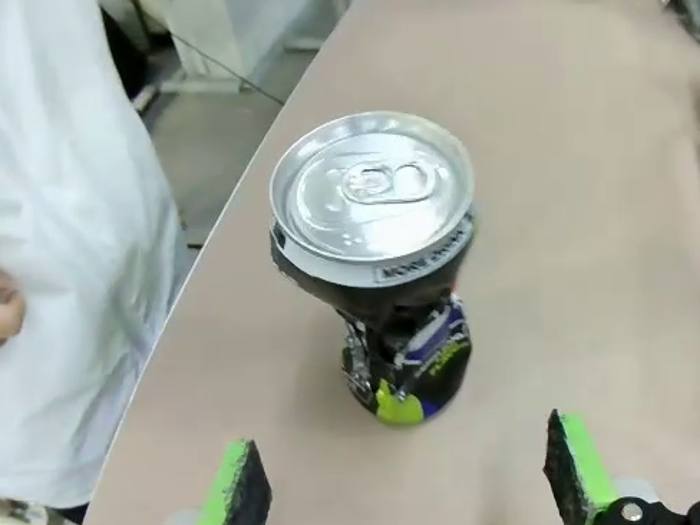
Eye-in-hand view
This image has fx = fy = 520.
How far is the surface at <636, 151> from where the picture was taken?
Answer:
302 mm
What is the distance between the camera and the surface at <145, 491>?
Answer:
215 mm
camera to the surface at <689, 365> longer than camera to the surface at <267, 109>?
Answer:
No
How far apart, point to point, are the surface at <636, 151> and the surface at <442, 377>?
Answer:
215 mm
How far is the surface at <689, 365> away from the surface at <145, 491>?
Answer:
272 mm
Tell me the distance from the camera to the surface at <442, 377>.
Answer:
207 mm
